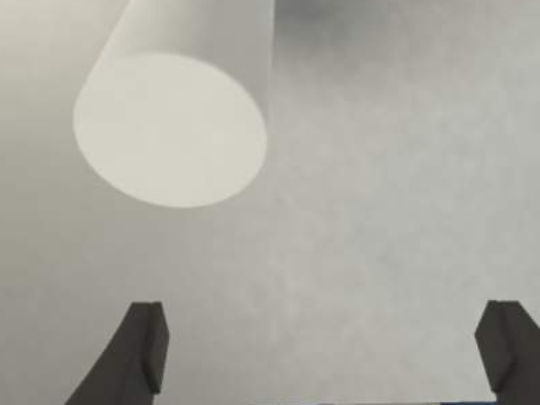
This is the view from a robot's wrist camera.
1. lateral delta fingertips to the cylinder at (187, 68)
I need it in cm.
left 2.4 centimetres
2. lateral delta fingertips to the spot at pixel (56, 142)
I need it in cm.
left 8.7 centimetres
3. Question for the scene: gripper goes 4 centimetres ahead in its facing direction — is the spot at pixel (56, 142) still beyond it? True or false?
true
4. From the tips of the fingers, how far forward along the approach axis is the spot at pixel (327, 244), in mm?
71 millimetres
